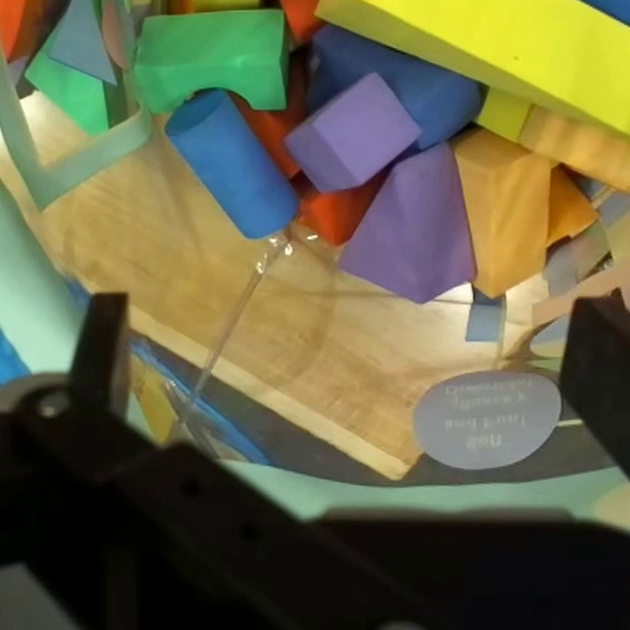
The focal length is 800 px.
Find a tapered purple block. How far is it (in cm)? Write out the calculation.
Location: (407, 252)
Edge pixels: (391, 292), (459, 179)
Size in the image = √((459 − 391)² + (292 − 179)²) = 132 px
Actual size ≈ 7.0 cm
Distance from the camera = focal length × actual size / size in the image = 800 × 7.0 / 132 = 42.4 cm
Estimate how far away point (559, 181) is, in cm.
42.0
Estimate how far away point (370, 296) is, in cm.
54.2
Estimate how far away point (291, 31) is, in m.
0.423
